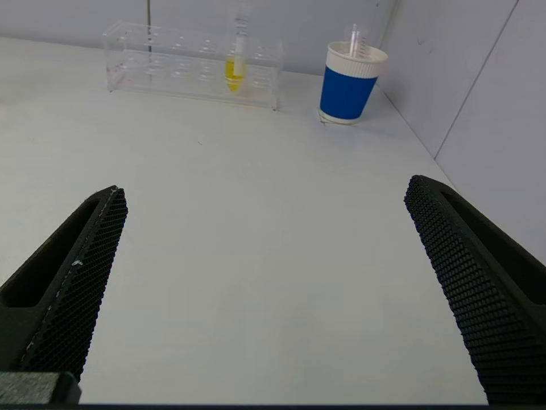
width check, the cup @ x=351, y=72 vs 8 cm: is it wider no
